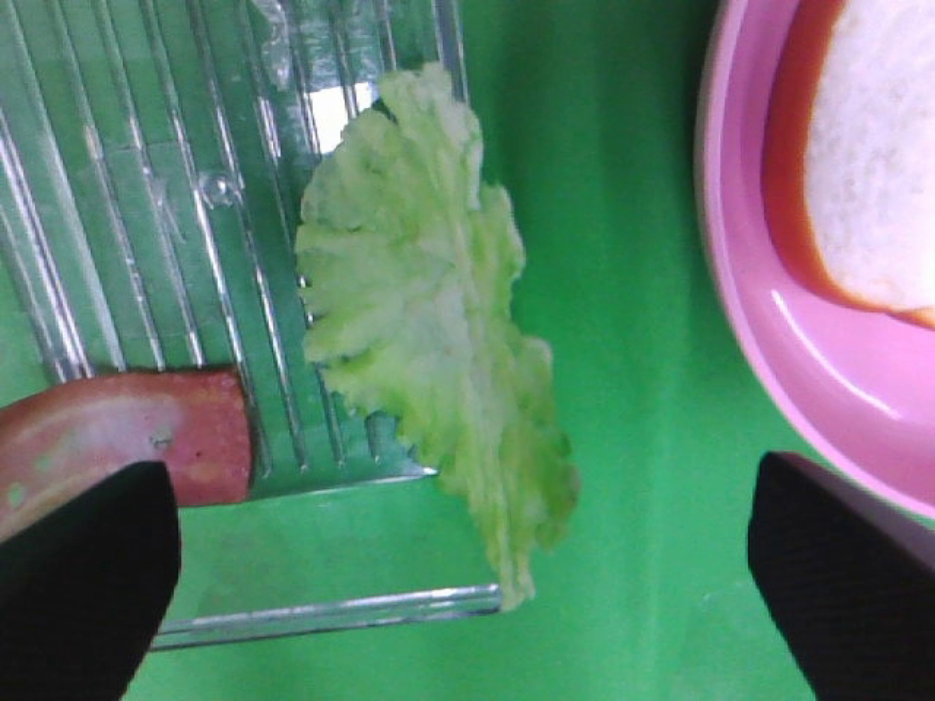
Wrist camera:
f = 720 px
1. To head to the plate at column 849, row 376, should the lettuce at column 411, row 247 move down or up in the image?
down
2. Would the gripper be moving away from the lettuce at column 411, row 247 if it shifted to the right? (yes/no)
yes
3. Which lateral direction decreases the gripper's distance from the plate at column 849, row 376?
right
4. moving the gripper 12 cm forward: do the fingertips end up short of the lettuce at column 411, row 247? (yes/no)
no
